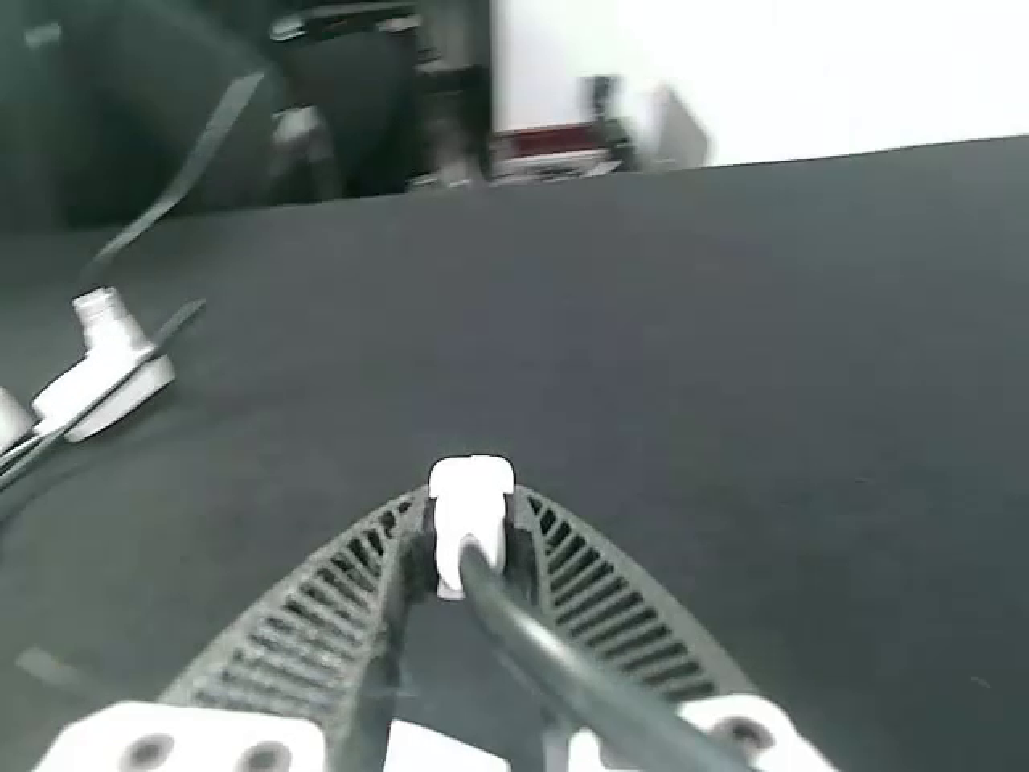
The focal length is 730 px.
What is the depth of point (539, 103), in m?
1.649
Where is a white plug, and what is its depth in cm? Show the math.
Position in the image: (470, 486)
Endpoints: (436, 527), (504, 527)
Size in pixels = 504 - 436 = 68 px
True size ≈ 1.1 cm
Distance = focal length × true size / size in pixels = 730 × 1.1 / 68 = 11.8 cm
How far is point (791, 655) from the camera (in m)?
0.262
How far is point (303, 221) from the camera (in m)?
0.440
